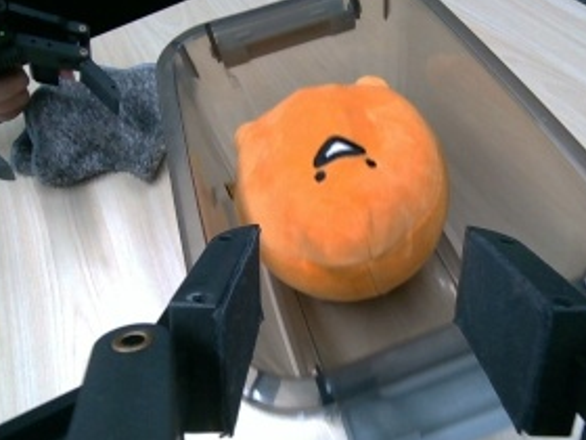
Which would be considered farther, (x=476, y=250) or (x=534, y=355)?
(x=476, y=250)

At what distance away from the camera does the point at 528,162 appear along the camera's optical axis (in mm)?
209

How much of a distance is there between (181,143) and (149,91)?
243mm

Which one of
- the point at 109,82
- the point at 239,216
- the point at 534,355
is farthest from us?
the point at 109,82

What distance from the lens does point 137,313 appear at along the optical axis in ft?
1.056

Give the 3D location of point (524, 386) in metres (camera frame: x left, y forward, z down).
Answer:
(-0.040, 0.076, 0.029)

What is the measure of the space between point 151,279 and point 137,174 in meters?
0.095

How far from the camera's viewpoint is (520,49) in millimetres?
416

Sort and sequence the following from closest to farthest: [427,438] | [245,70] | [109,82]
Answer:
[427,438], [245,70], [109,82]

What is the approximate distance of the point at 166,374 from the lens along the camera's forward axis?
61 mm

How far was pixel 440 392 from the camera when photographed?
0.155 metres

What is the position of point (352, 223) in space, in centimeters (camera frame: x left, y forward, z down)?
(-2.8, 21.4, 0.2)

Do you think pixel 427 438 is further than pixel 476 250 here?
Yes

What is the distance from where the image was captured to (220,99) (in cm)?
30.5

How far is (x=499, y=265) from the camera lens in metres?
0.085

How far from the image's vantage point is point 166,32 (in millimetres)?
534

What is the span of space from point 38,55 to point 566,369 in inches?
15.47

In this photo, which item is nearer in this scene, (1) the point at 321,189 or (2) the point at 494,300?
(2) the point at 494,300

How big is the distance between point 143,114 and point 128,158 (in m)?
0.058

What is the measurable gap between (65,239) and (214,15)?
316 millimetres

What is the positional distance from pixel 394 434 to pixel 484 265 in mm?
85

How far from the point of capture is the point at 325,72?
31.9 cm

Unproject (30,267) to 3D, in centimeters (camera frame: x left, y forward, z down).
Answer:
(20.5, 36.4, 3.7)
